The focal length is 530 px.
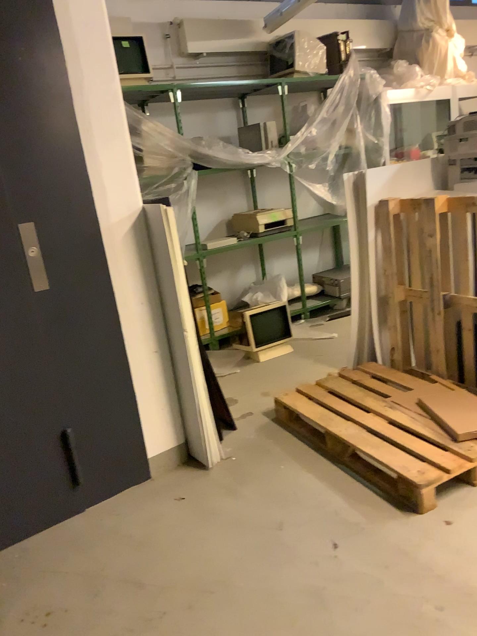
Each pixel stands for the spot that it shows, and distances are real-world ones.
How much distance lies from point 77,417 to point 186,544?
785 mm

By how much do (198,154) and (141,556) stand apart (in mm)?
2977

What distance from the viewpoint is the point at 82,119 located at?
235 centimetres

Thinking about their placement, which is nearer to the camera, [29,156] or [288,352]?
[29,156]

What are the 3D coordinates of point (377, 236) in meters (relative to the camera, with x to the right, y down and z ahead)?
(0.90, -0.48, 3.39)

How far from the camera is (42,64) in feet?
7.34

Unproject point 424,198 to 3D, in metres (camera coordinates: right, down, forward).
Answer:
(1.18, -0.71, 3.33)

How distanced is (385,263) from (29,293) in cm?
218

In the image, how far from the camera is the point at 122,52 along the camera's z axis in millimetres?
3998

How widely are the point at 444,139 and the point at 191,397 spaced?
2301 mm

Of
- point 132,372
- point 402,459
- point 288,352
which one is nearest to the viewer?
point 402,459

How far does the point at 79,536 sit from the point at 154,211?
5.09ft

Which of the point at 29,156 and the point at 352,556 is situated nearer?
the point at 352,556

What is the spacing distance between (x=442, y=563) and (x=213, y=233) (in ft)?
11.2

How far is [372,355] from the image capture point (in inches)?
143

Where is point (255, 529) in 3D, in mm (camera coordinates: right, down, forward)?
(81, 952, 2305)

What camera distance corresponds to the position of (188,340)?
8.76 ft

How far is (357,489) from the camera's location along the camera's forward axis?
244 centimetres

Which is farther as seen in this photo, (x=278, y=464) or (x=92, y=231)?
(x=278, y=464)

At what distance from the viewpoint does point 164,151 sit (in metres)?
4.02

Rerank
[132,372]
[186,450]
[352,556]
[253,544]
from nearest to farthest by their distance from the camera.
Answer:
[352,556] → [253,544] → [132,372] → [186,450]

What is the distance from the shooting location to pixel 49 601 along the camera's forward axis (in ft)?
6.80

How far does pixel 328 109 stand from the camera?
15.8 feet
